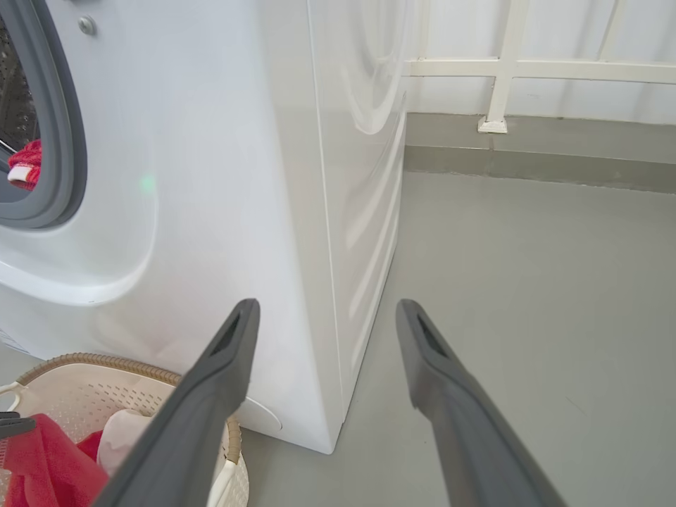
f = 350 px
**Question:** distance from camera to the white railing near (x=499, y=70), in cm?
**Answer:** Roughly 97.2 centimetres from the viewpoint.

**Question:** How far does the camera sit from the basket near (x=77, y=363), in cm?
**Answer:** 38.7 centimetres or so.

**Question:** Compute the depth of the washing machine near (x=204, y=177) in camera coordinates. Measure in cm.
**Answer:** Looks like 18.4 centimetres.

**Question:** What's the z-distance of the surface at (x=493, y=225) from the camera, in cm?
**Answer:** Estimated at 81.7 centimetres.

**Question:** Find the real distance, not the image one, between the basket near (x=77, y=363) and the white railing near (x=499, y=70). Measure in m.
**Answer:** It's about 1.133 metres.

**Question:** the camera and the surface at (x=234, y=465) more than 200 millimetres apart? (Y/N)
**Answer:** Y

